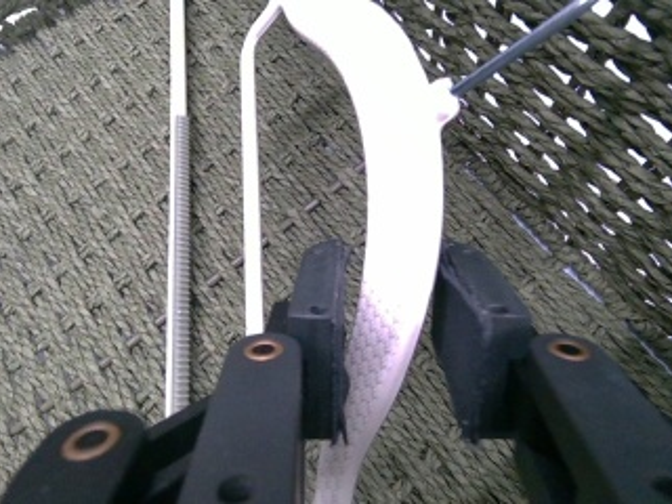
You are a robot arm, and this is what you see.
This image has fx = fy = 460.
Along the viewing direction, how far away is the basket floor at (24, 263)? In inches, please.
Approximately 7.7 inches
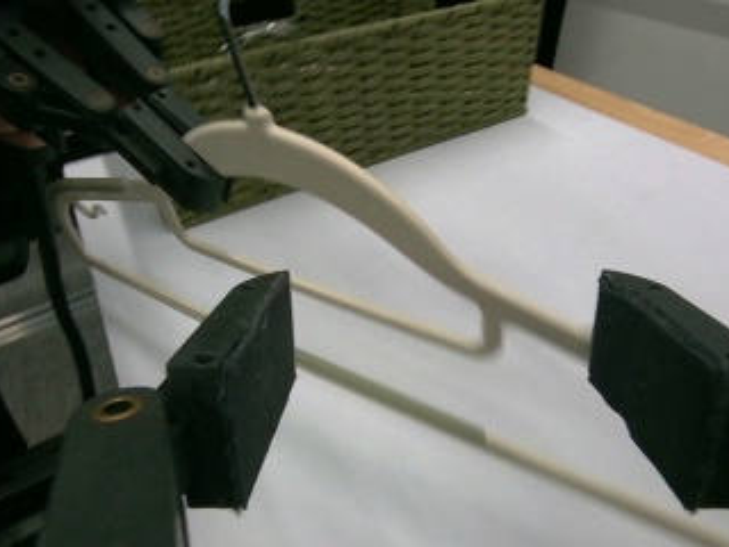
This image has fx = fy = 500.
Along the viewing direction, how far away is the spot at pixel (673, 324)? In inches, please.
Approximately 3.0 inches
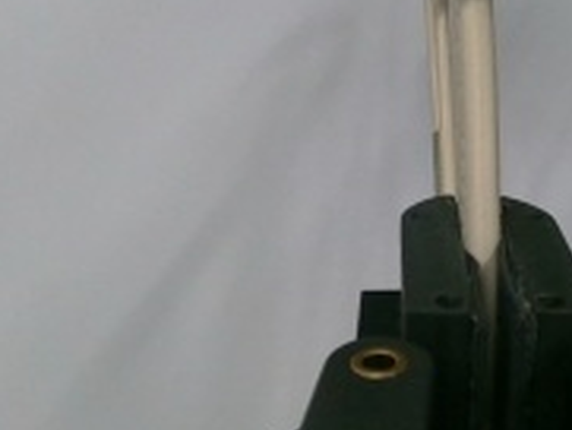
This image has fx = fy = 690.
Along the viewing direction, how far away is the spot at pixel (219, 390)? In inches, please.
Approximately 9.8 inches
